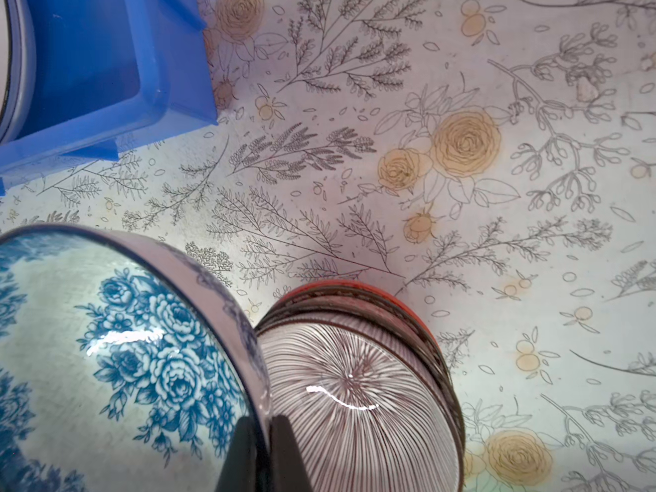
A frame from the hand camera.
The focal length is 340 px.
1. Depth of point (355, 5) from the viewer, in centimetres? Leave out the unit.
23
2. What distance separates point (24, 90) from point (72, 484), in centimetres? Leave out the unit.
28
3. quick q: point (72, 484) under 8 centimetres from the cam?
Nope.
